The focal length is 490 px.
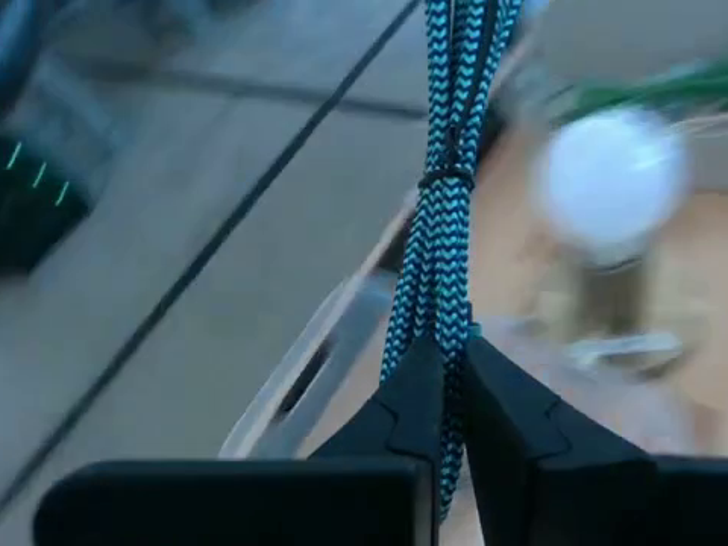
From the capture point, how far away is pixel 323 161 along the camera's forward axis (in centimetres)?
189.7

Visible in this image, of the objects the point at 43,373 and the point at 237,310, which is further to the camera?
the point at 43,373

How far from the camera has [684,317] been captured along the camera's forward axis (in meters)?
0.279

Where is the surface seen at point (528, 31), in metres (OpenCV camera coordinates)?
(0.136, -0.200, 0.395)

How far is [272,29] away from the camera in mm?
2725

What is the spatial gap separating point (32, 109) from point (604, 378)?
2.739 metres

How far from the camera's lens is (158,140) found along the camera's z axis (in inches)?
99.77

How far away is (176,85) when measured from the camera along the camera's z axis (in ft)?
9.200

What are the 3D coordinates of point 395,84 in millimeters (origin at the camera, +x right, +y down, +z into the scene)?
(129, -766, 1992)

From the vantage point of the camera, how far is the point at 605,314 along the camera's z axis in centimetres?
27.1

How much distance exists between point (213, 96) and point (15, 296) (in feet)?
4.225

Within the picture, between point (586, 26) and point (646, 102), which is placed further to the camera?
point (586, 26)

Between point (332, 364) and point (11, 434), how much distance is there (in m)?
1.941

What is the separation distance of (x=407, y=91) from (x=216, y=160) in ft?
2.927

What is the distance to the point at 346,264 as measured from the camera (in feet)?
5.131

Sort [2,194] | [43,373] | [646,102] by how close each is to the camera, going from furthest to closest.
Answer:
[2,194], [43,373], [646,102]

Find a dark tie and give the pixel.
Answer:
(443,178)

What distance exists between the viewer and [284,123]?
84.74 inches
